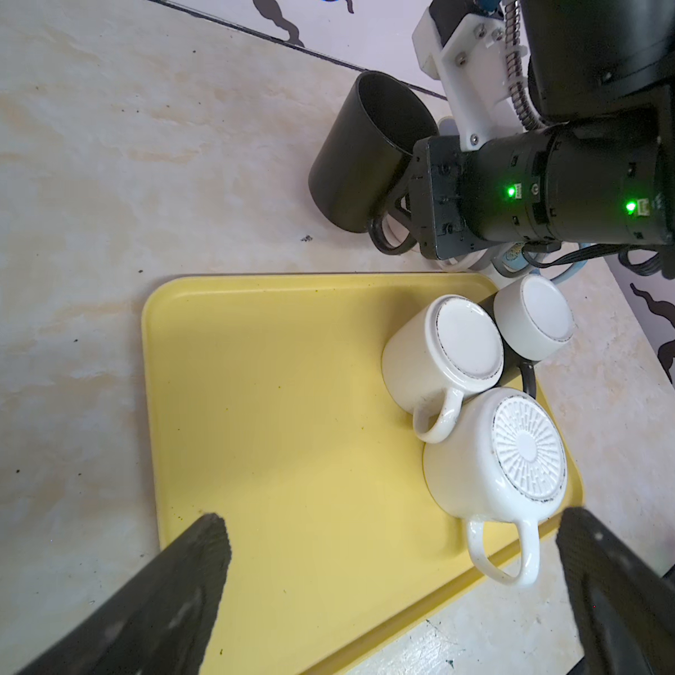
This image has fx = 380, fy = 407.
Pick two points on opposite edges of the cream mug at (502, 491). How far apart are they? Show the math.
Actual size ≈ 9.6 cm
Edge pixels: (459, 518), (564, 453)
Size in pixels = √((564 − 459)² + (518 − 453)²) = 123 px
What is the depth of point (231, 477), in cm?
25.8
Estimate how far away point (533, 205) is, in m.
0.19
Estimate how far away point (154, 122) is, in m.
0.35
